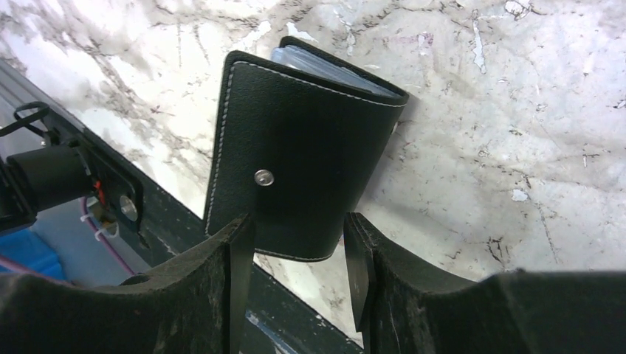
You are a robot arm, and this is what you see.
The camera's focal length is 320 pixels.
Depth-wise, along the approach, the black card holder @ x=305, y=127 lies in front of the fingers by 2 centimeters.
